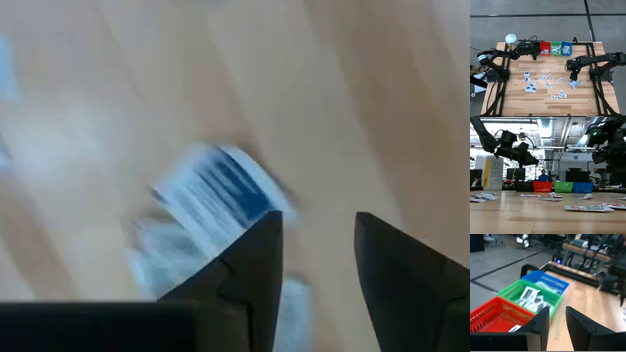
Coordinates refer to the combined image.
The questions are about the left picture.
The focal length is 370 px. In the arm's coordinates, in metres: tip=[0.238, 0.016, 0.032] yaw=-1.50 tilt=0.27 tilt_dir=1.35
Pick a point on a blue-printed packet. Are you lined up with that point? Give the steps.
Blue-printed packet: pixel (218, 190)
Where the gripper would land: (338, 178)
Error right in the image: about -0.053 m
Error up in the image: about -0.010 m
Image right, in the arm's axes = (cos(yaw), sin(yaw)) = (cos(-1.50), sin(-1.50)) = (0.071, -0.997)
Image up, in the arm's axes = (-sin(yaw), cos(yaw)) = (0.997, 0.071)
Move = error right * image right + error up * image up = -0.053 * (0.071, -0.997) + (-0.010) * (0.997, 0.071) = (-0.014, 0.052) m
Goal = tip + move = (0.238, 0.016) + (-0.014, 0.052) = (0.224, 0.068) m
Length of the move = sqrt((-0.014)^2 + 0.052^2) = 0.054 m
Lined up (within 0.02 m)? 0.054 >= 0.02, so no
